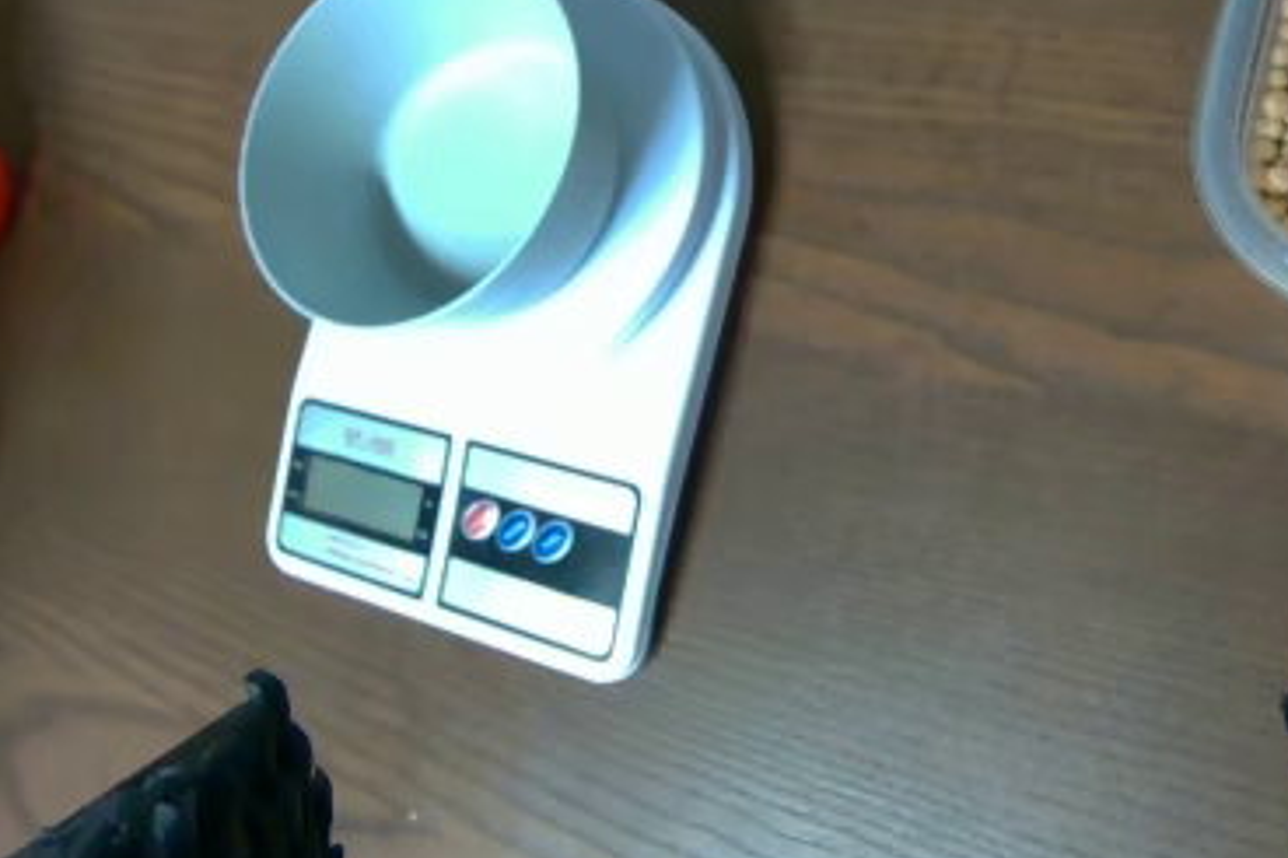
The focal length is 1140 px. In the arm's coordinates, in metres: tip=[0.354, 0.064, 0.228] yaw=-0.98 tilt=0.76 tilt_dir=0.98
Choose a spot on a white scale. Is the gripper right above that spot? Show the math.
White scale: at (488, 439)
Going straight down, the gripper lands at: (1069, 696)
Gap right in the picture ~ -0.178 m
Gap up in the picture ~ 0.077 m
Picture right, in the arm's axes = (cos(yaw), sin(yaw)) = (cos(-0.98), sin(-0.98)) = (0.557, -0.830)
Picture up, in the arm's axes = (-sin(yaw), cos(yaw)) = (0.830, 0.557)
Move = gap right * picture right + gap up * picture up = -0.178 * (0.557, -0.830) + 0.077 * (0.830, 0.557) = (-0.035, 0.191) m
Target = tip + move = (0.354, 0.064) + (-0.035, 0.191) = (0.319, 0.255) m
Distance to move = sqrt((-0.035)**2 + 0.191**2) = 0.194 m
Lined up (within 0.02 m)? 0.194 >= 0.02, so no
